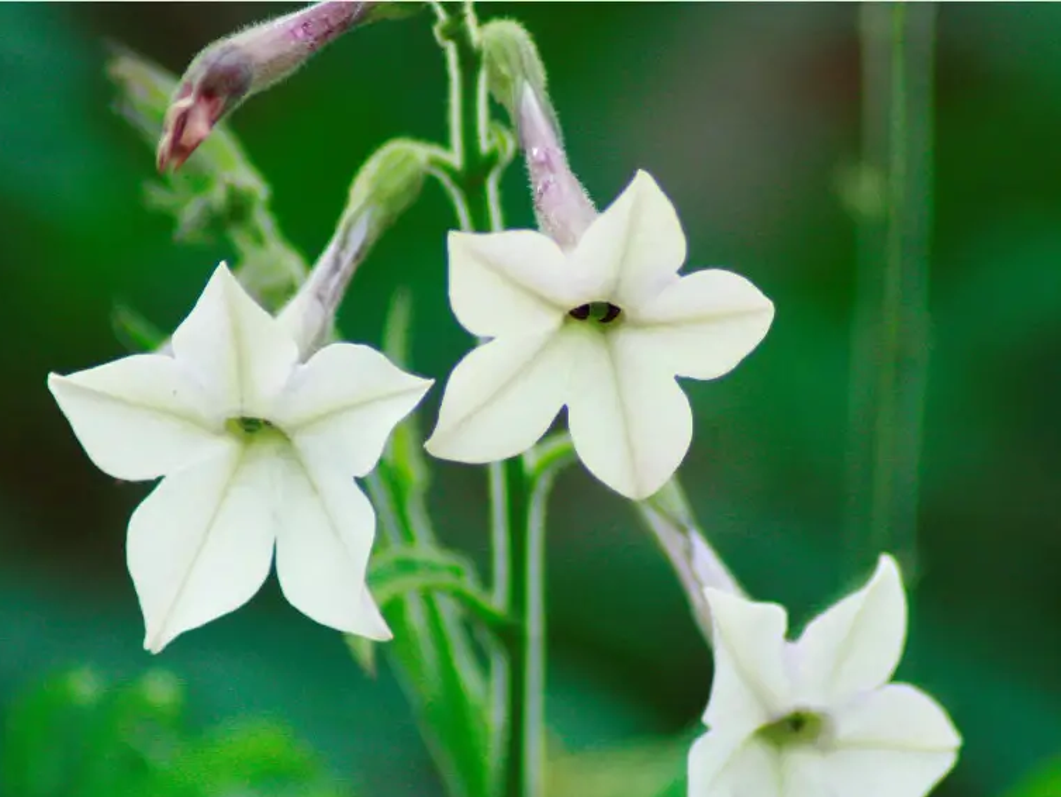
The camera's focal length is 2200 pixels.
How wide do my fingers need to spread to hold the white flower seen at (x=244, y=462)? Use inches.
1.8 in.

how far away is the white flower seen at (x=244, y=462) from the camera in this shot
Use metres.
0.295 m.

